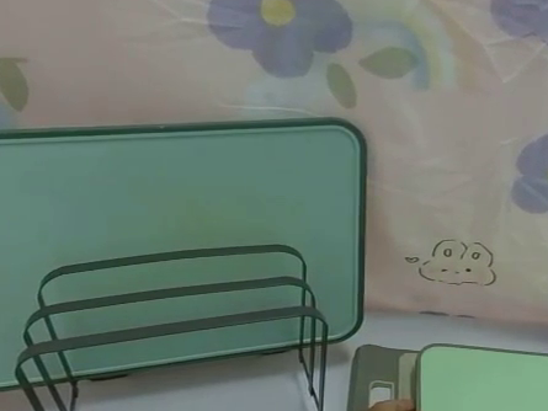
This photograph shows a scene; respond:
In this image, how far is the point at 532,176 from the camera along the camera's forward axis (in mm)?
526

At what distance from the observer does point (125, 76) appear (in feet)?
1.791

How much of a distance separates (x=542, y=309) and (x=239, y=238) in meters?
0.389

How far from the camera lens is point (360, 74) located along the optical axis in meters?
0.504

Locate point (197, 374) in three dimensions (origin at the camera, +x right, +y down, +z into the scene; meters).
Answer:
(-0.086, 0.214, 0.662)

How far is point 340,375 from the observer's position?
2.162 ft

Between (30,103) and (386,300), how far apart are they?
0.462 metres

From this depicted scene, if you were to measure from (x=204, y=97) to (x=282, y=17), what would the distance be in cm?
10.9

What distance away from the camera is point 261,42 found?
0.502m

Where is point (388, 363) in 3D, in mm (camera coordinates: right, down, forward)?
(136, 210, 662)

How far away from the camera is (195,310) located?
667 millimetres

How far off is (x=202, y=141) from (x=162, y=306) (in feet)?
0.769

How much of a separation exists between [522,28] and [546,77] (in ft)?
0.170

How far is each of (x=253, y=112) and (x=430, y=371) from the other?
36.1 cm

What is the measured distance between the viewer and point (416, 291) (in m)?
0.700

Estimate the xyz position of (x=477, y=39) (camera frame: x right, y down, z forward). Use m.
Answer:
(0.164, -0.148, 0.456)

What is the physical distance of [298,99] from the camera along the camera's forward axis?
53.5 cm

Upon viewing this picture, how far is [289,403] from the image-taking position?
2.009 ft
